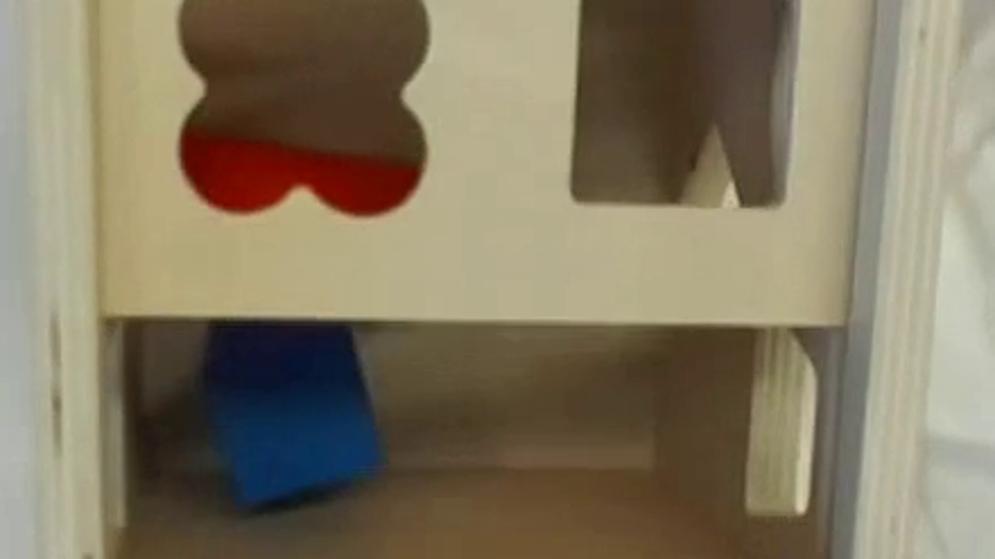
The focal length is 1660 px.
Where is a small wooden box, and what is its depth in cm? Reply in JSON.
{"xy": [618, 28], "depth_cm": 27.0}
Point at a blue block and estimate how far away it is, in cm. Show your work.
Location: (288, 401)
Edges: (210, 424), (366, 385)
Size in pixels = √((366 - 210)² + (424 - 385)²) = 161 px
Real size ≈ 3.1 cm
Depth = focal length × real size / size in pixels = 1660 × 3.1 / 161 = 32.0 cm
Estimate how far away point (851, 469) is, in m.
0.26
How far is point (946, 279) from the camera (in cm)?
35.1
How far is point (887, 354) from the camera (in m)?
0.25
